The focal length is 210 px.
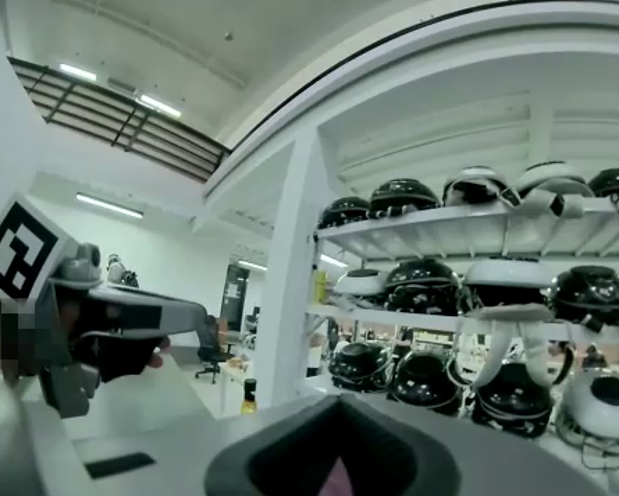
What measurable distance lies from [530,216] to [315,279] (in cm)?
100.1

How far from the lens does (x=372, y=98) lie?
111.8 cm

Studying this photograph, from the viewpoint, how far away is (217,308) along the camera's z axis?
4323mm

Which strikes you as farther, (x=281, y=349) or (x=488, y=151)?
(x=488, y=151)

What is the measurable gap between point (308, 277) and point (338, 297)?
272mm

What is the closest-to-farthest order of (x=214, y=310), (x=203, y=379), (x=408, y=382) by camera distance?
(x=408, y=382) < (x=203, y=379) < (x=214, y=310)

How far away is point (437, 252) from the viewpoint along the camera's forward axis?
114.4cm

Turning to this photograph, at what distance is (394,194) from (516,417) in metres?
0.959

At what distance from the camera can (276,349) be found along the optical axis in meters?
1.011

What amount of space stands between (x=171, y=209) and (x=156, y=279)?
52.26 inches

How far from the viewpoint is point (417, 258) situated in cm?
130.5

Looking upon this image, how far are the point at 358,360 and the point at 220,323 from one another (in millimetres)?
3874

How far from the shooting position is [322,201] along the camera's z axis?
136.7cm

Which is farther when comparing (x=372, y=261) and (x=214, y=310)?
(x=214, y=310)

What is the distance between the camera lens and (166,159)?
3.021 m

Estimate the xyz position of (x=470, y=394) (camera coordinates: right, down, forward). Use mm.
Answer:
(692, 617, 601)

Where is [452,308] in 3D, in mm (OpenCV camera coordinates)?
(550, 218, 669)

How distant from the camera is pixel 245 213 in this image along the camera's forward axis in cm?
365.3

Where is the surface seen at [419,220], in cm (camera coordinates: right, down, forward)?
(43.7, -12.2, 78.5)

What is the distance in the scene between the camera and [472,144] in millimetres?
1394

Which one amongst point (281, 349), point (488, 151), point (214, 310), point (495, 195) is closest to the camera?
point (495, 195)

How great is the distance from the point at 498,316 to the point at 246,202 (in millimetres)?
3297

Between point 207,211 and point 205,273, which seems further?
point 205,273
